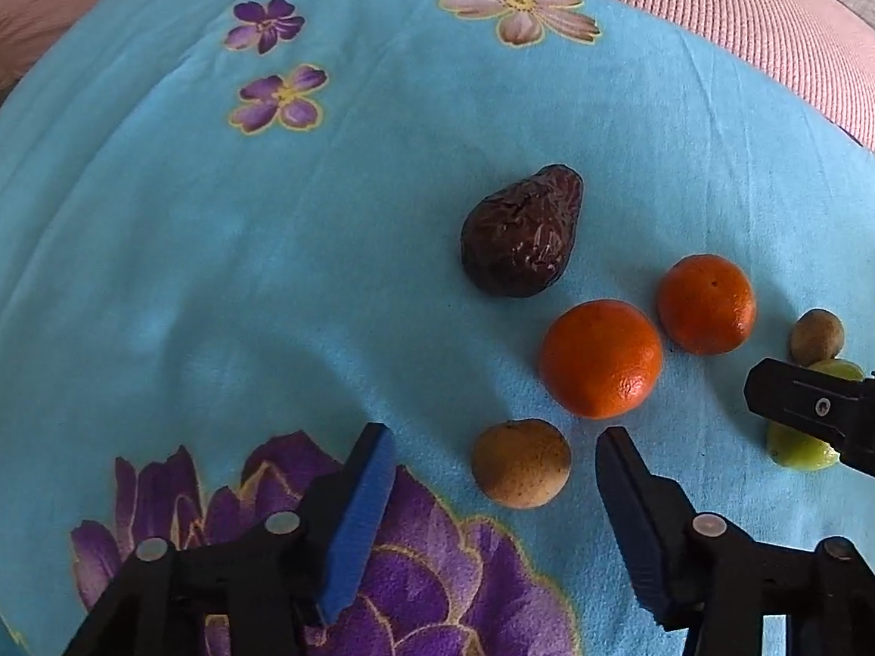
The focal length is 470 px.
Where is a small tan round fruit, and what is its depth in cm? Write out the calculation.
Pixel: (519, 459)
Endpoints: (472, 469), (571, 459)
Size in the image = √((571 − 472)² + (469 − 459)²) = 100 px
True size ≈ 2.6 cm
Depth = focal length × true size ÷ size in the image = 470 × 2.6 ÷ 100 = 12.2 cm
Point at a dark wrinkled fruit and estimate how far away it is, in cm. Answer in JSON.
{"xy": [519, 237], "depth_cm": 13.4}
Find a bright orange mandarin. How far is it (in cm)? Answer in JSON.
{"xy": [603, 353], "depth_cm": 12.2}
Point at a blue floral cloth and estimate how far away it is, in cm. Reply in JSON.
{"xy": [187, 265], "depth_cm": 13.0}
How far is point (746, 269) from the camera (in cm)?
17.6
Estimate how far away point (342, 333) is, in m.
0.134
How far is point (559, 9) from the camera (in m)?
0.222
